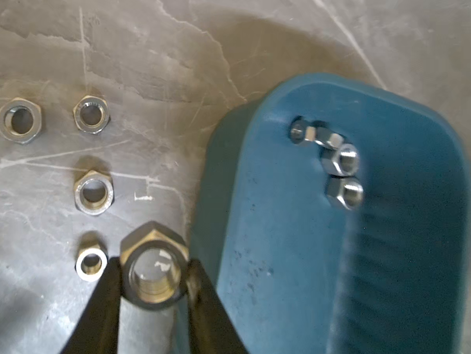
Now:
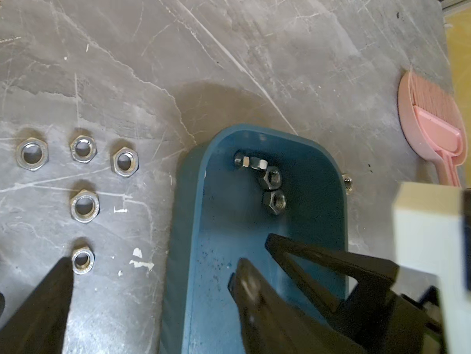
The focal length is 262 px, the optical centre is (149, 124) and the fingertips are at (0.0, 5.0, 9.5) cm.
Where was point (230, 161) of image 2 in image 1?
[284, 131]
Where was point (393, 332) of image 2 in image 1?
out of view
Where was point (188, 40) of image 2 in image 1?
out of view
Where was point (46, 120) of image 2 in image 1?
[41, 75]
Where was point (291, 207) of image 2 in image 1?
[370, 201]
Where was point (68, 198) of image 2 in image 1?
[72, 180]
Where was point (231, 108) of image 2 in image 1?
[299, 61]
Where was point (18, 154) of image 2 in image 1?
[3, 120]
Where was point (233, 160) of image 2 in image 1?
[290, 130]
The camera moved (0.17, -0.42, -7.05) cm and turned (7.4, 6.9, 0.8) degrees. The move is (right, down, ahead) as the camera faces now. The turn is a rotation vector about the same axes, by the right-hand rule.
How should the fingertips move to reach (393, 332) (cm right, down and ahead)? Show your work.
Match in image 1: out of view, so can't triangulate
Depth ~ 13.6 cm
Right of the camera ~ 12.7 cm
Down from the camera ~ 10.1 cm
Offset = (right, down, depth) - fingertips = (12.7, 10.1, 13.6) - (0.0, 5.0, 9.5) = (12.7, 5.1, 4.1) cm
Is that point where the fingertips would close? no
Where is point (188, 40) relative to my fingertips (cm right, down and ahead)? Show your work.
Match in image 1: out of view, so can't triangulate
Depth ~ 29.3 cm
Right of the camera ~ 4.4 cm
Down from the camera ~ -8.8 cm
Offset = (right, down, depth) - fingertips = (4.4, -8.8, 29.3) - (0.0, 5.0, 9.5) = (4.4, -13.8, 19.8) cm
Is that point where the fingertips would close? no
